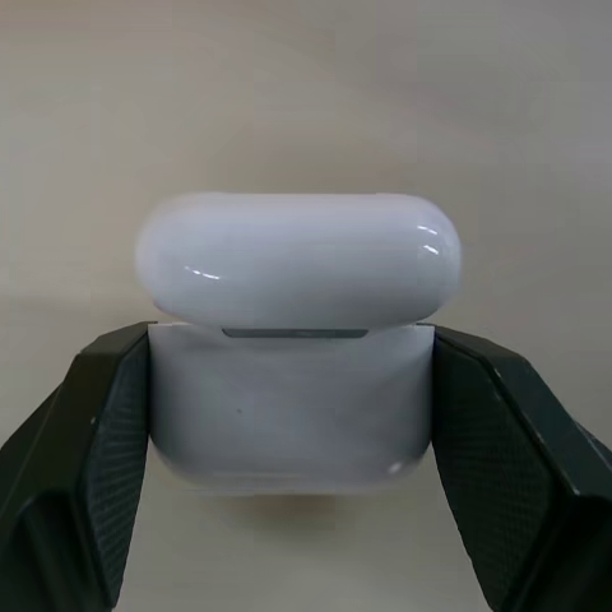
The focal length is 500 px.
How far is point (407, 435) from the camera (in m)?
0.08
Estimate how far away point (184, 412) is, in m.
0.09
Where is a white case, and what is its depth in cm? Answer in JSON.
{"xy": [295, 255], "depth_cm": 7.1}
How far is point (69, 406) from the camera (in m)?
0.07
